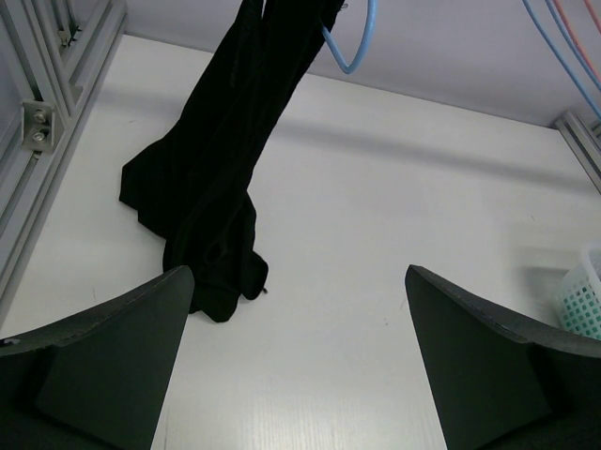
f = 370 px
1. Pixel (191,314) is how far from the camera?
about 16.3 in
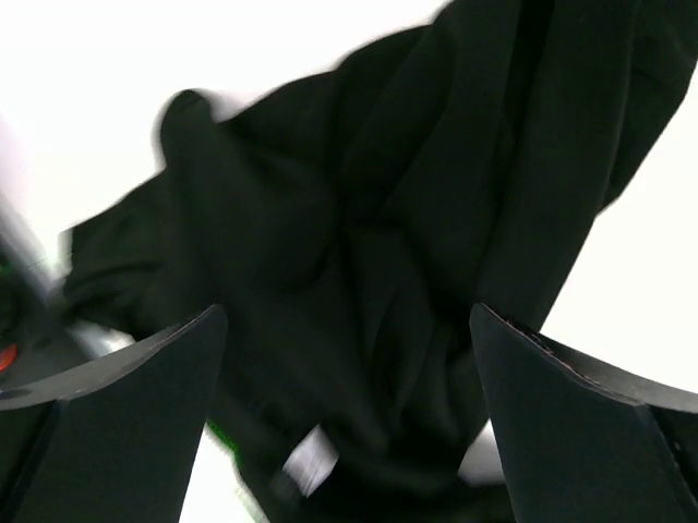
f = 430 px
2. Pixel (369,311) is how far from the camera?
about 8.0 in
